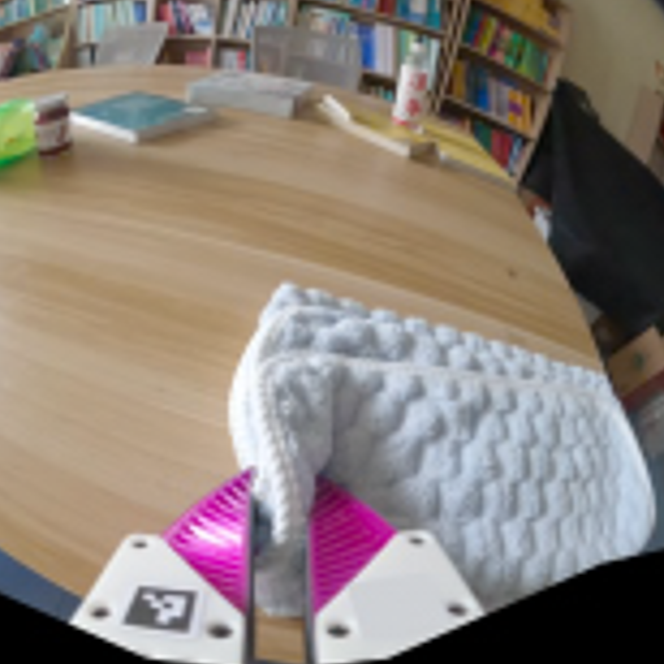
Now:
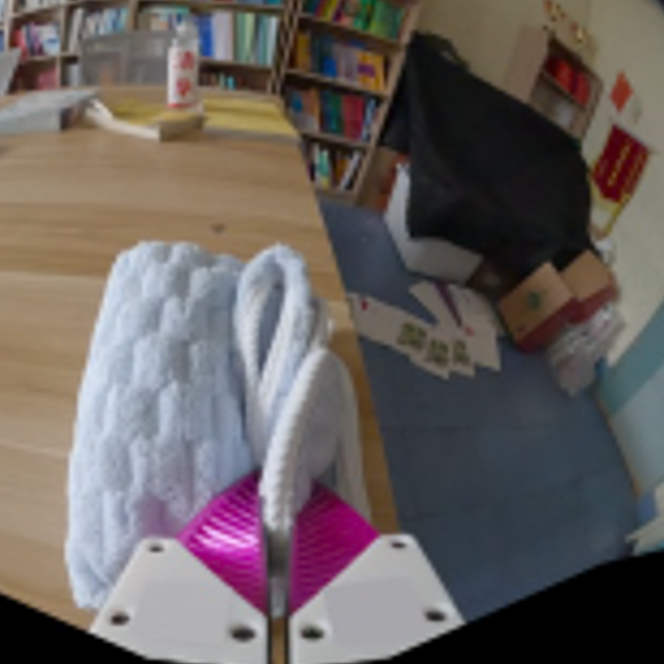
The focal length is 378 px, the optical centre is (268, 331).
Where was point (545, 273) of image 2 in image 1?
[650, 337]
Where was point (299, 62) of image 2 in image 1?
[455, 89]
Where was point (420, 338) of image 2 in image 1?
hidden
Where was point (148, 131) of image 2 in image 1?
[394, 145]
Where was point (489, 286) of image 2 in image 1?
[603, 341]
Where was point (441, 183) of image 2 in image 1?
[579, 235]
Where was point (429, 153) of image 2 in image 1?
[570, 203]
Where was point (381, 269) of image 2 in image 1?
hidden
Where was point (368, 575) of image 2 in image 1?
on the gripper
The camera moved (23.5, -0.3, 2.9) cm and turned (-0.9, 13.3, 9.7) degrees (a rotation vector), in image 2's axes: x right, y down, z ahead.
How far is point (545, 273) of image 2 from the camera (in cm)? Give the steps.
In image 1: (650, 337)
Lens distortion: too large to triangulate
Depth by eye ≈ 140.0 cm
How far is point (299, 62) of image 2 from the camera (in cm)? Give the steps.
In image 1: (455, 89)
Lens distortion: too large to triangulate
Depth by eye ≈ 161.5 cm
